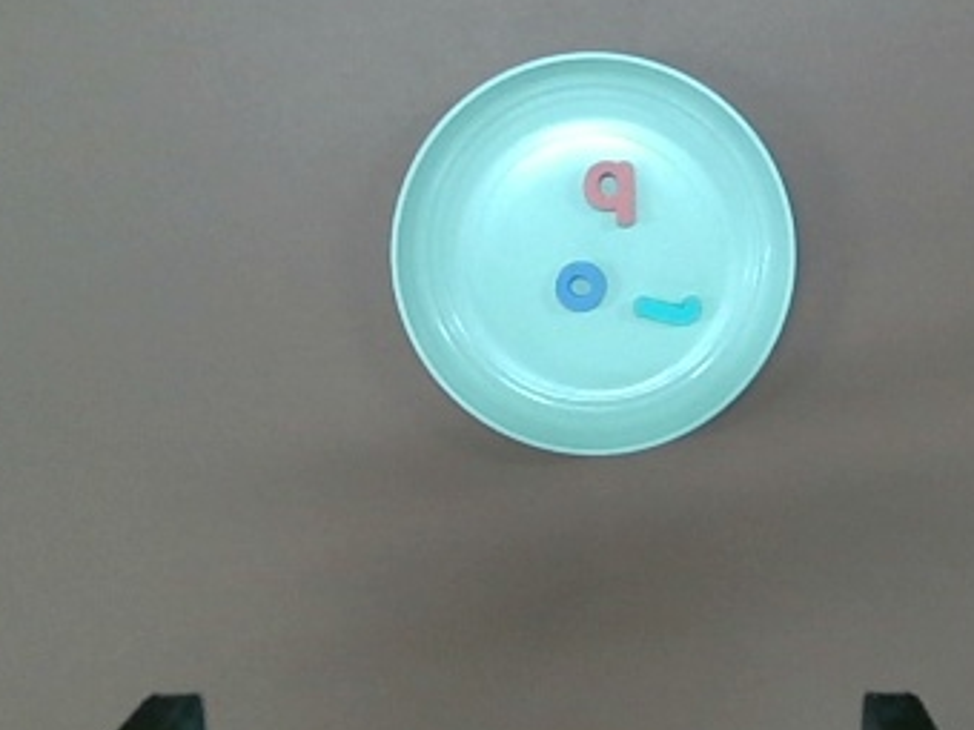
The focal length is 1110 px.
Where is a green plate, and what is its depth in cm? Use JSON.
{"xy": [471, 359], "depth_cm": 56.2}
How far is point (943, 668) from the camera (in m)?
0.600
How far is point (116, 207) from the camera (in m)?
0.566
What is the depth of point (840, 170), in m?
0.564
